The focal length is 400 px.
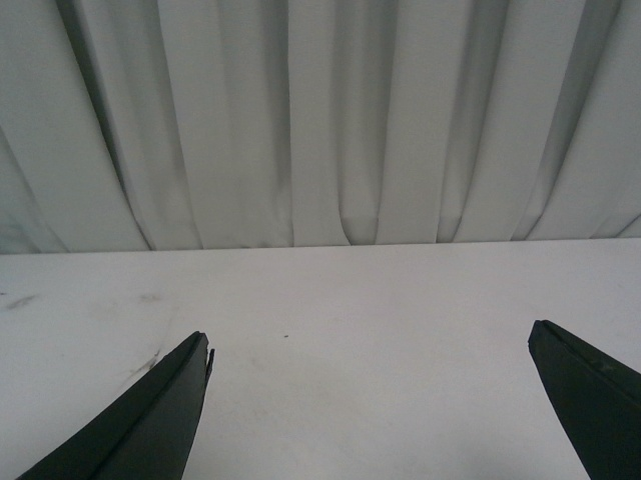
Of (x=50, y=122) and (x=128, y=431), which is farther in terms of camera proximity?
(x=50, y=122)

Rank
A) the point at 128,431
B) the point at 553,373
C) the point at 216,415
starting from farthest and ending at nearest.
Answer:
the point at 216,415 → the point at 553,373 → the point at 128,431

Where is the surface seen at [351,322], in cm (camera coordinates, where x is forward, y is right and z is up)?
(49.2, 3.7, -9.6)

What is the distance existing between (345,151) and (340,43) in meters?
0.12

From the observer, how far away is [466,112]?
0.46 metres

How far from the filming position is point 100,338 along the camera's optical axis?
47.2cm

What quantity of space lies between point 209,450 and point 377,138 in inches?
14.79

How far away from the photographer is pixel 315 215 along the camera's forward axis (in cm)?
52.5

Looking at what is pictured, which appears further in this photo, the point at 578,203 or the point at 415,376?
the point at 578,203

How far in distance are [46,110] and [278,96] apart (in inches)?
10.32

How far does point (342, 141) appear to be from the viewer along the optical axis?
476mm

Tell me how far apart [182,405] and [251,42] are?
1.347 feet

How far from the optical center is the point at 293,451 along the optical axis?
347 millimetres

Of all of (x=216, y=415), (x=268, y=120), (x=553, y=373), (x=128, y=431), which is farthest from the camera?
(x=268, y=120)

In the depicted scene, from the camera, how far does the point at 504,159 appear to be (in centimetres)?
49.5

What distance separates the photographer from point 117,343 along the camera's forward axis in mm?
463

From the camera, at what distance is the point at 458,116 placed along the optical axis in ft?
1.54

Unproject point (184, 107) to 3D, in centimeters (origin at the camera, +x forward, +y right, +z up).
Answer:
(43.5, -14.9, 15.1)

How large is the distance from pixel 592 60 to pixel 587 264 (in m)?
0.29

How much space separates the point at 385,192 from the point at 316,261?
0.15 m

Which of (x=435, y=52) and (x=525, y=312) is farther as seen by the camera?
(x=525, y=312)

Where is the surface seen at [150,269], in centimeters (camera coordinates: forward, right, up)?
(59.4, -25.4, -3.7)

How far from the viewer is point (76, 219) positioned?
0.53 metres
